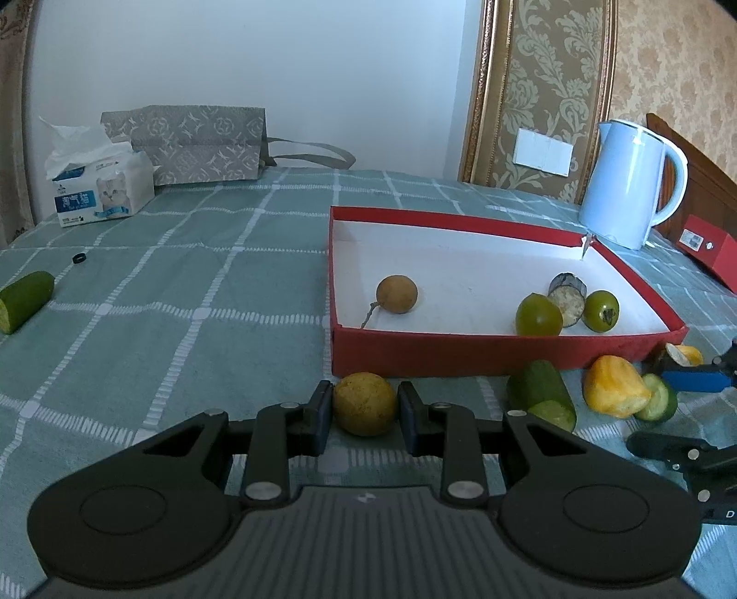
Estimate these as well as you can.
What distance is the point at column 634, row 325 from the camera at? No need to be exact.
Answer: Somewhere near 26 cm.
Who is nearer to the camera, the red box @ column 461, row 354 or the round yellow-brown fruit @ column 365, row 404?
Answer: Closer: the round yellow-brown fruit
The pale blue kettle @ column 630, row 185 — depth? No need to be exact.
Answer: Somewhere near 46 cm.
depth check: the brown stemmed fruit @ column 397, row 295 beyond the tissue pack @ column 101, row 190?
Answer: No
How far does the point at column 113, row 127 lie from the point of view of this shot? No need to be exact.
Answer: Looks like 38 cm.
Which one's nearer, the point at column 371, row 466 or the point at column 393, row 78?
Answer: the point at column 371, row 466
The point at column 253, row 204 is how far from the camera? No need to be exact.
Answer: About 41 cm from the camera.
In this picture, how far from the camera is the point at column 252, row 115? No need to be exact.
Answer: About 43 cm from the camera.
